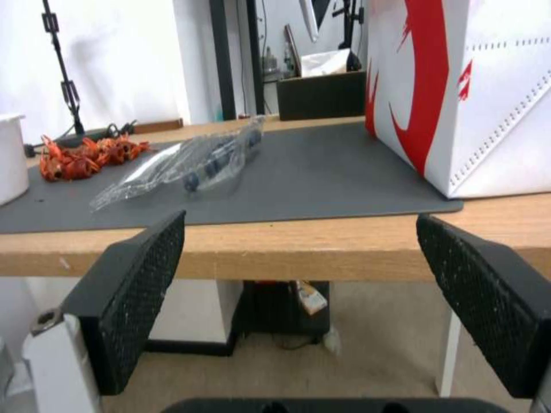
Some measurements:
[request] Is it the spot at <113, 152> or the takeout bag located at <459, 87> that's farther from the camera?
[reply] The spot at <113, 152> is the more distant one.
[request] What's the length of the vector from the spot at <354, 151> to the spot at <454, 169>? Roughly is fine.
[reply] Estimated: 189 mm.
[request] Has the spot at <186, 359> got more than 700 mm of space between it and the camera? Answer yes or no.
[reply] yes
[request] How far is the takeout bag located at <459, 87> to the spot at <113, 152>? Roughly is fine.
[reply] About 555 mm apart.
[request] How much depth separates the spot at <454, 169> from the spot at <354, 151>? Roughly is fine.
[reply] The gap is 181 mm.
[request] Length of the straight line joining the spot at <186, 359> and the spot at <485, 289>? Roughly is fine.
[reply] Straight line: 1283 mm.
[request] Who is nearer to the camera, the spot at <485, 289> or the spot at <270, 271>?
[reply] Looks like the spot at <485, 289>.
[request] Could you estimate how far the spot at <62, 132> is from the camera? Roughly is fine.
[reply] That's 1005 mm.
